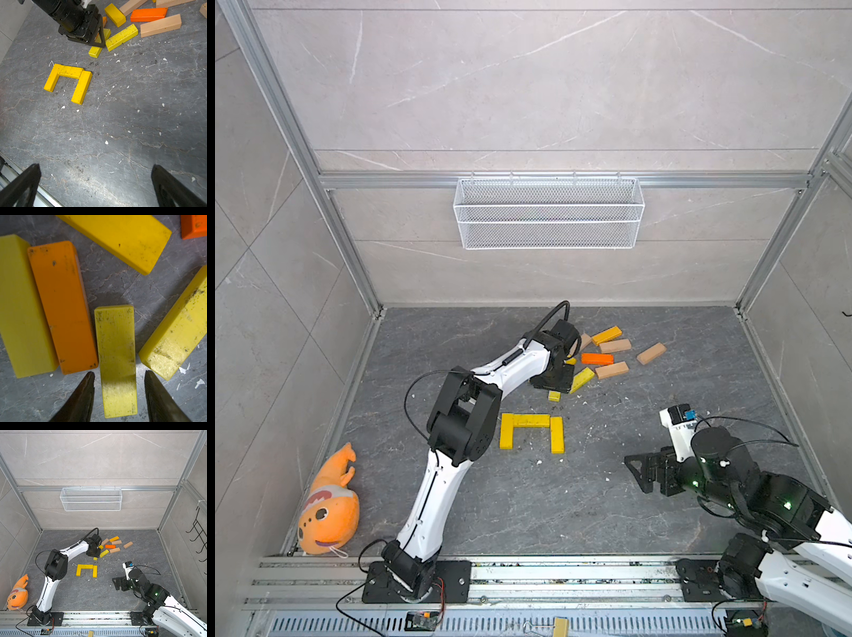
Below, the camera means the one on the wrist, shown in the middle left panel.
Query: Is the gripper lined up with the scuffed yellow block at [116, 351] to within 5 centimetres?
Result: yep
